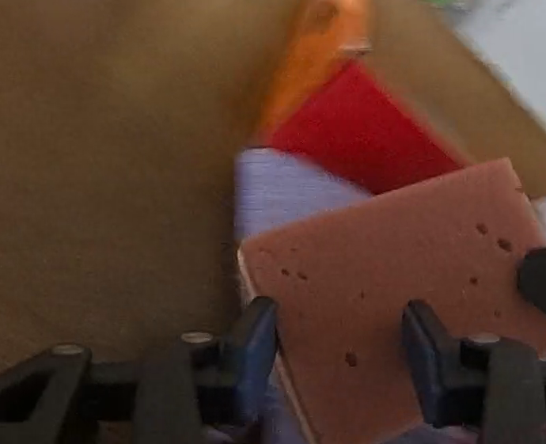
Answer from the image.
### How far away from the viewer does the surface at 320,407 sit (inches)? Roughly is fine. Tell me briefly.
That's 6 inches.

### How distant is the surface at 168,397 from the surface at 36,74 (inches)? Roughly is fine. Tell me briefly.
Roughly 7 inches in a straight line.

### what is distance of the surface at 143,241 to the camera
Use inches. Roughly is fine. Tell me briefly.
Looks like 8 inches.

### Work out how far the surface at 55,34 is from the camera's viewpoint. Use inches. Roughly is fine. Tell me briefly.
I'd estimate 9 inches.

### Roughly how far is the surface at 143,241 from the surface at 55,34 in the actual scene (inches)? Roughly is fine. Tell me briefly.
Around 4 inches.

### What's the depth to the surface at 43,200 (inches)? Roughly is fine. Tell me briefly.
8 inches.

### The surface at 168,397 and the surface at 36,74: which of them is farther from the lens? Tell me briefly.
My answer is the surface at 36,74.

